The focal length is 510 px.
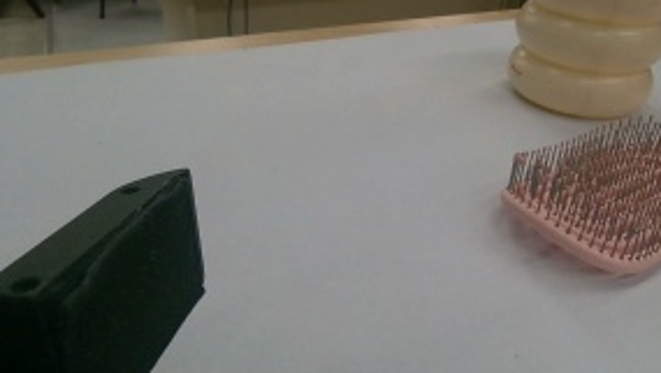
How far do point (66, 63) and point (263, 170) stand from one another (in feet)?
0.86

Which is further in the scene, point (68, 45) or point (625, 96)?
point (68, 45)

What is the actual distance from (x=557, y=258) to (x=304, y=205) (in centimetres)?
12.0

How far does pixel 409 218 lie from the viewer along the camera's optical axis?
23.9 centimetres

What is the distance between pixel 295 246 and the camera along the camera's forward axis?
0.22 meters

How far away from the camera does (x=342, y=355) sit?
174 millimetres

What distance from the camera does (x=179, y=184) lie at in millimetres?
88

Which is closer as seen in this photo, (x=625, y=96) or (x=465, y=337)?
(x=465, y=337)

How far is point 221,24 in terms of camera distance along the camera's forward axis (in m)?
1.58

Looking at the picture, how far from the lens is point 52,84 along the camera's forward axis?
0.37 meters

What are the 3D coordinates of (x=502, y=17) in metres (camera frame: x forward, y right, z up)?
(0.620, 0.221, 0.218)

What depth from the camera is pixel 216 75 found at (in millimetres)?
389

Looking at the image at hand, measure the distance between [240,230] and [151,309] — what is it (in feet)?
0.51

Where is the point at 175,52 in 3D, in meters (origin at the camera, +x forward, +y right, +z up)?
(0.468, -0.137, 0.121)

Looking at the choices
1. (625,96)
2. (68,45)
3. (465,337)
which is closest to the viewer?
(465,337)

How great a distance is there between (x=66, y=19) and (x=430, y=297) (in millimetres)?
3145

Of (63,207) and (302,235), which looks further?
(63,207)

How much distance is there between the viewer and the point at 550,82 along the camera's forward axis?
1.062 feet

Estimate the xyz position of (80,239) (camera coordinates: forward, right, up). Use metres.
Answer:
(0.070, -0.032, -0.007)

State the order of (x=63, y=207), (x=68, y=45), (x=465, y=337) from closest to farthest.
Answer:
(x=465, y=337) < (x=63, y=207) < (x=68, y=45)

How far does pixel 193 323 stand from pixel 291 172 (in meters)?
0.11

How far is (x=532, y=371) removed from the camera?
165mm

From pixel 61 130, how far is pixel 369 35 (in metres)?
0.28
